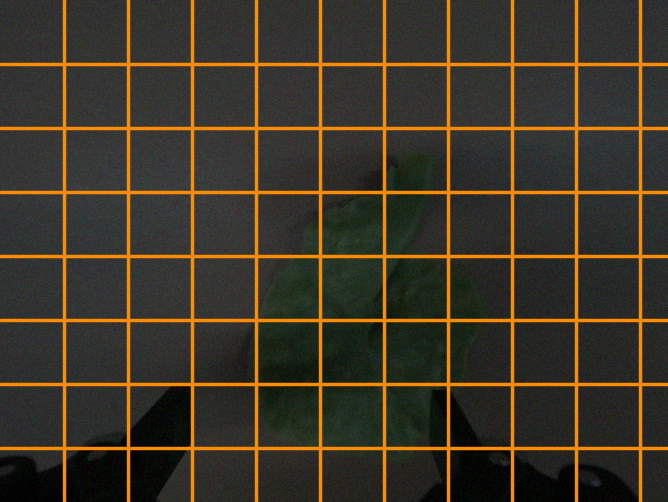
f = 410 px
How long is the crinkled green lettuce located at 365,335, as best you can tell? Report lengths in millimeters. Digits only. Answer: 148
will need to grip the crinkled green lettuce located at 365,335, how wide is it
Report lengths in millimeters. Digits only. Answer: 102
